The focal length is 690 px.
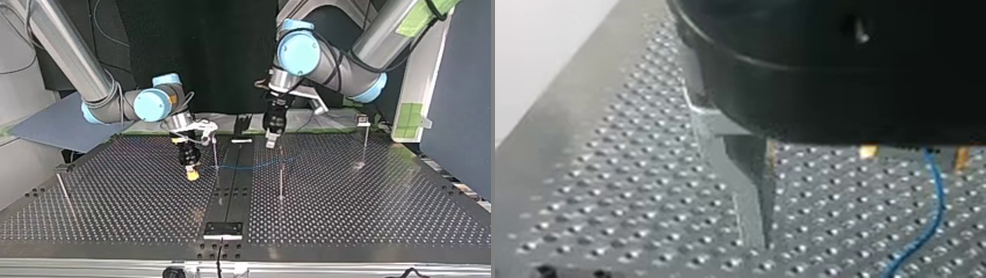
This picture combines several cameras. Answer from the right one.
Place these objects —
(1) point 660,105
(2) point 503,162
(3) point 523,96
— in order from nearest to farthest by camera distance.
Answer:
(2) point 503,162
(1) point 660,105
(3) point 523,96

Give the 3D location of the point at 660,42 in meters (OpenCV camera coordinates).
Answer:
(-0.076, -0.093, 0.702)

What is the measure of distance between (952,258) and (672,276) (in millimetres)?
175

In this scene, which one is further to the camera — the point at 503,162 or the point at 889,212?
the point at 503,162

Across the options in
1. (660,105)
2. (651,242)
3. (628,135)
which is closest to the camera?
(651,242)

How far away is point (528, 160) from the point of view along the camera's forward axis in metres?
0.518

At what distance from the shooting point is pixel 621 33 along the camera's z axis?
2.354 feet

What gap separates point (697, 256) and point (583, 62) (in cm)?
29.3

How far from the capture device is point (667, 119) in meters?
0.572

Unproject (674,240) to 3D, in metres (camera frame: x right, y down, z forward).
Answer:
(-0.041, 0.064, 0.441)

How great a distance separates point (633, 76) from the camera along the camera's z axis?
0.638 meters

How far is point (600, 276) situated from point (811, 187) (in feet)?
0.531

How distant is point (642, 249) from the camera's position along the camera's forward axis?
433mm

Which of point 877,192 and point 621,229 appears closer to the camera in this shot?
point 621,229

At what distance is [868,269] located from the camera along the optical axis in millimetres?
415

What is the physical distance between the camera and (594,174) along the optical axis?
50.4 centimetres

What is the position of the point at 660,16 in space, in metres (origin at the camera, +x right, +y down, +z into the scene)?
(-0.081, -0.127, 0.761)

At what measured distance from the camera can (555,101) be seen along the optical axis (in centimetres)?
59.3

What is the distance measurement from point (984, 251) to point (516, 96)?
1470 millimetres

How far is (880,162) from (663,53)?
0.258 meters

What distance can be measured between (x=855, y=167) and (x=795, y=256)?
0.116 metres

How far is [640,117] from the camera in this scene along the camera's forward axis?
573mm

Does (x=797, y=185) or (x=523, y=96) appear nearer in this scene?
(x=797, y=185)
